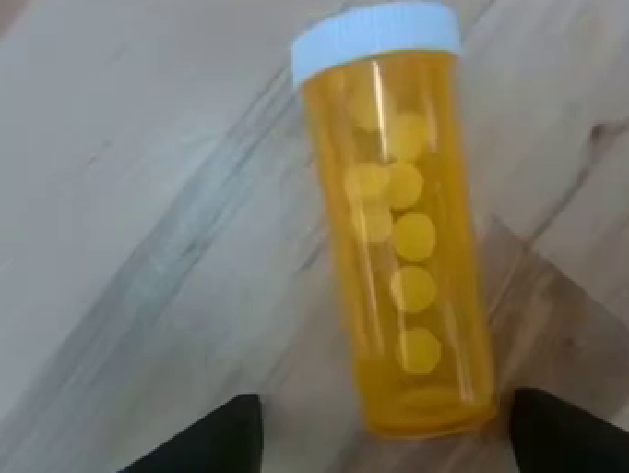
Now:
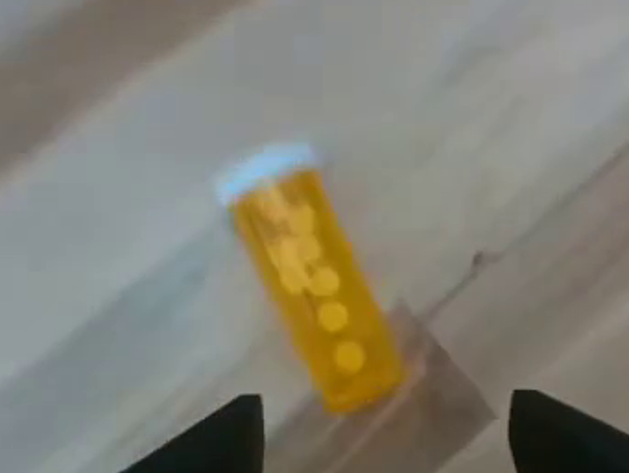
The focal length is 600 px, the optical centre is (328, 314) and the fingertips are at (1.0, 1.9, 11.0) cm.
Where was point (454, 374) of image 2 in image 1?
[589, 307]
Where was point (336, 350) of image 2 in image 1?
[403, 337]
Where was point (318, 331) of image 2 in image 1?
[385, 303]
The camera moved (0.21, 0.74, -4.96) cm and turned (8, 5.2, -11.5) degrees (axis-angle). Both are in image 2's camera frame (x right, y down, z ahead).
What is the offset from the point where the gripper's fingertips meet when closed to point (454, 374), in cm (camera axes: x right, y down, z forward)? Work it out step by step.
In image 1: (589, 307)
Lens distortion: small
With the camera's turn undone = (589, 307) rotated by (-8, -5.2, 11.5) degrees = (518, 436)
Disparity in x = 518 - 454 = 64 px
Pixels from centre = 518 - 328 = 190 px
Depth = (focal length * move right - pixels from centre * move ahead) / disparity = (600 * 0.21 - 190 * (-4.96)) / 64 = (126 - (-942.4)) / 64 = 1068.4 / 64 = 16.7 cm
Right of the camera = (x - centre x) * depth / focal length = (454 - 328) * 16.7 / 600 = 3.5 cm
Down from the camera = (y - centre y) * depth / focal length = (374 - 314) * 16.7 / 600 = 1.7 cm
From the fingertips = (right, down, depth) - fingertips = (3.5, 1.7, 16.7) - (1.0, 1.9, 11.0) = (2.5, -0.2, 5.7) cm
Is that point where the fingertips would close? no
